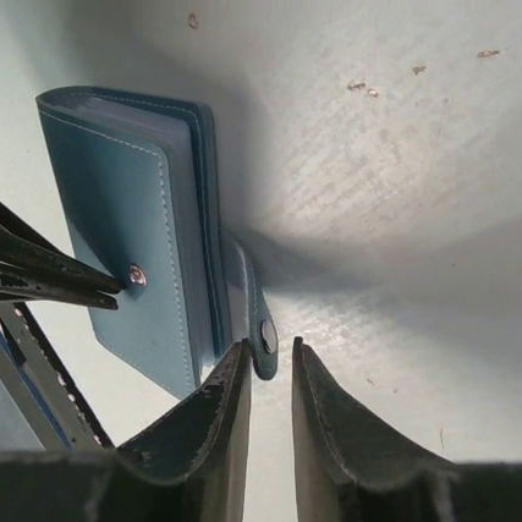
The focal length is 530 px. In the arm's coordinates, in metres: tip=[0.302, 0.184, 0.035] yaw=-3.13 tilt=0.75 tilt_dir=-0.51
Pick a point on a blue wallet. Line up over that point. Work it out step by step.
Blue wallet: at (132, 153)
Going straight down, the gripper lands at: (323, 313)
Gap right in the picture ≈ -0.053 m
Gap up in the picture ≈ 0.047 m
Picture right, in the arm's axes = (cos(yaw), sin(yaw)) = (cos(-3.13), sin(-3.13)) = (-1.000, -0.012)
Picture up, in the arm's axes = (-sin(yaw), cos(yaw)) = (0.012, -1.000)
Move = gap right · picture right + gap up · picture up = -0.053 · (-1.000, -0.012) + 0.047 · (0.012, -1.000) = (0.054, -0.046) m
Target = tip + move = (0.302, 0.184) + (0.054, -0.046) = (0.356, 0.138) m
Distance to move = √(0.054² + (-0.046)²) = 0.071 m
Lined up before moving (within 0.02 m)? 0.071 ≥ 0.02, so no
